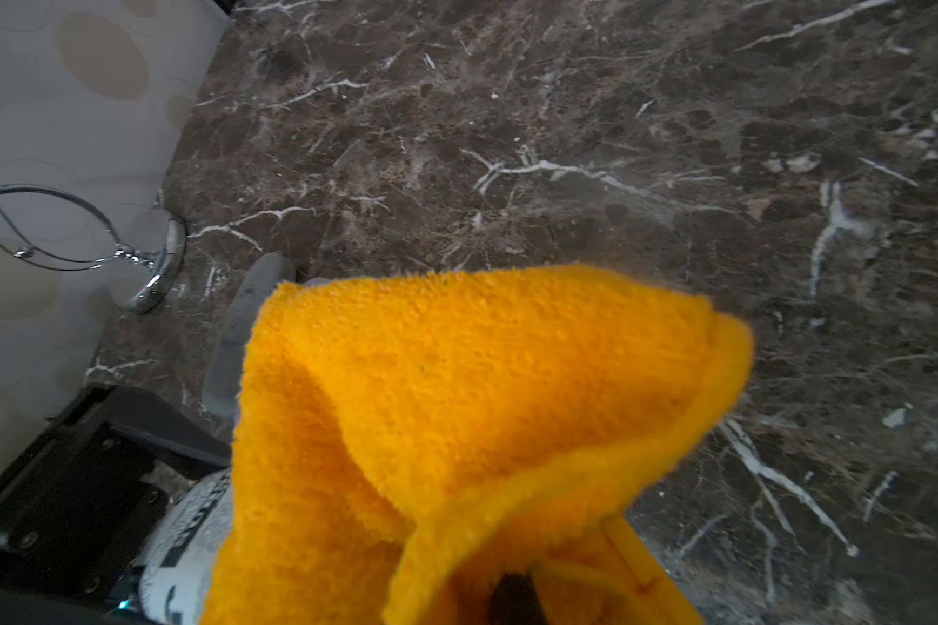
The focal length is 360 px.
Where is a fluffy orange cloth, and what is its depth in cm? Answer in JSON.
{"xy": [467, 412], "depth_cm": 7.4}
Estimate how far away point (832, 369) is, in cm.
20.2
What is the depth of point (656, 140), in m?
0.273
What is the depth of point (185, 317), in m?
0.471
